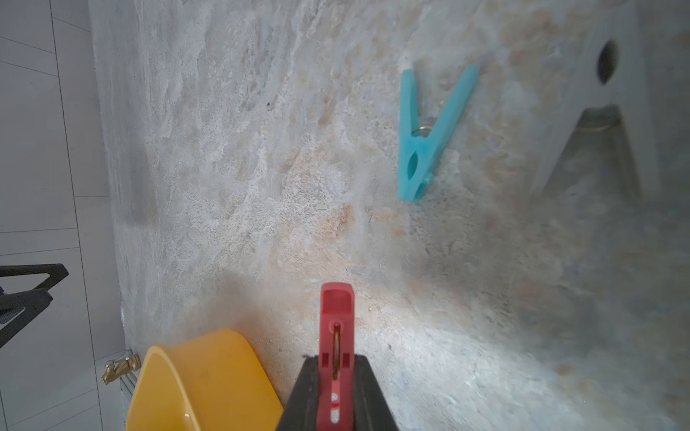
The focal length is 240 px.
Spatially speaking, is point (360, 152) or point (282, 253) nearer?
point (360, 152)

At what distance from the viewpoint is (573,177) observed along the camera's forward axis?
89mm

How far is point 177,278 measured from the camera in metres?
0.338

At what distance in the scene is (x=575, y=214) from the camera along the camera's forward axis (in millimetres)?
90

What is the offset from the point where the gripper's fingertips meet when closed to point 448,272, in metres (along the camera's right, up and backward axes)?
(0.055, 0.030, -0.024)

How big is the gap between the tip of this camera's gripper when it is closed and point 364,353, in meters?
0.067

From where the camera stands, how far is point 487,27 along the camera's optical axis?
0.100 metres

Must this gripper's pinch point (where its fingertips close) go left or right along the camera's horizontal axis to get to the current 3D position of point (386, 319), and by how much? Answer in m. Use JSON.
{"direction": "right", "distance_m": 0.029}

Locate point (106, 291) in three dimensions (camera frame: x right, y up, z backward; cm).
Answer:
(-51.1, -13.5, -53.8)

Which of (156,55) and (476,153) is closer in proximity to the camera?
(476,153)

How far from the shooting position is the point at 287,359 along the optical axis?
20.5cm

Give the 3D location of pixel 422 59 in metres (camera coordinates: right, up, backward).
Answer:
(0.042, 0.075, -0.116)

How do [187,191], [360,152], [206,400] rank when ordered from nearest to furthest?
[360,152], [206,400], [187,191]

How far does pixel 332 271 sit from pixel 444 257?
7.4 centimetres

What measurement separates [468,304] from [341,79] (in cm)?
13.6

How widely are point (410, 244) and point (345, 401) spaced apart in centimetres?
7.7

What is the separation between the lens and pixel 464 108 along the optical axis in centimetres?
10.8

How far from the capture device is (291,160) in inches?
7.12

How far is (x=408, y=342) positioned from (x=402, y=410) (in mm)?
41

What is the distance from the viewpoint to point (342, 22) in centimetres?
14.2

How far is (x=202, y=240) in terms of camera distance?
0.283 meters

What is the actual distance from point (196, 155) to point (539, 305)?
0.316m

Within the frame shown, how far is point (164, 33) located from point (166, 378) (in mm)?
359

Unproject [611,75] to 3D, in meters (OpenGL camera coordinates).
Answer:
(0.091, 0.046, -0.079)

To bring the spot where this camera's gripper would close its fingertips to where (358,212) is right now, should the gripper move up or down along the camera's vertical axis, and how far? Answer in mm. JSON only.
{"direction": "up", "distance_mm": 59}

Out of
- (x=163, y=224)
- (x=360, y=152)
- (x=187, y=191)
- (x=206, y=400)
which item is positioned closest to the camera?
(x=360, y=152)
